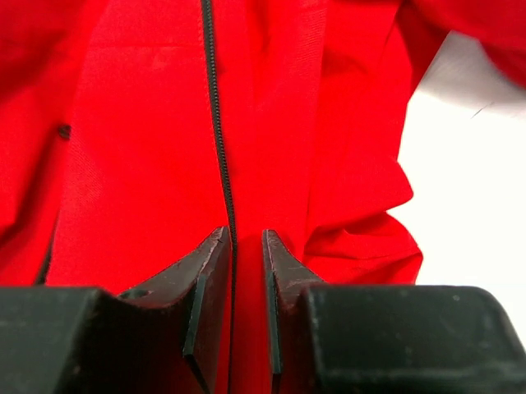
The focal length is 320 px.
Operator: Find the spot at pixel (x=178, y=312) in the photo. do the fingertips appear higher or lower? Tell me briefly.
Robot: In the photo, the fingertips appear higher than the spot at pixel (x=178, y=312).
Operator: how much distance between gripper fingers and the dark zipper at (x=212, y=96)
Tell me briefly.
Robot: Measured from the fingertips, the dark zipper at (x=212, y=96) is 0.07 metres away.
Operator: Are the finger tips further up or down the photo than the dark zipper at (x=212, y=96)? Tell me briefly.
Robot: In the photo, the finger tips appear further down.
